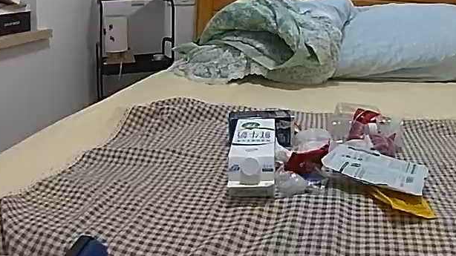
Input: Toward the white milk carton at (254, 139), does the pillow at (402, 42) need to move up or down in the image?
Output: down
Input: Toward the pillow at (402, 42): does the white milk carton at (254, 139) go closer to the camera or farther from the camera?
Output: farther
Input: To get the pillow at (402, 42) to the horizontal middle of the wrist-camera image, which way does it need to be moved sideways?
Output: left
